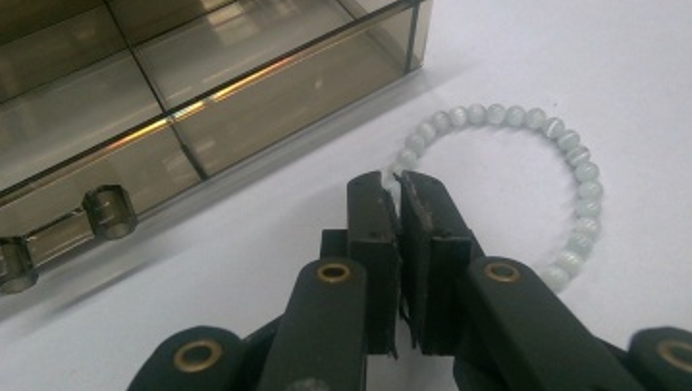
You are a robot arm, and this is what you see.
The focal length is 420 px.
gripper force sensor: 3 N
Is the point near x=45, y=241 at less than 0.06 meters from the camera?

no

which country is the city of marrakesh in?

marrakesh is in morocco.

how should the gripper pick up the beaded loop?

pinch it gently, don't yank it

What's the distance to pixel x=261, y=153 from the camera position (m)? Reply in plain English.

The depth is 0.128 meters.

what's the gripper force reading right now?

the gripper force sensor reads 3 N.

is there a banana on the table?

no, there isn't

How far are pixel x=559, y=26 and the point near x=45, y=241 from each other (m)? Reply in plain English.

My estimate is 0.171 meters.

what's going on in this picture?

a black robot gripper is in front of a loop of pale, shiny beads on a white surface, with a see-through brownish divided box at the upper left.

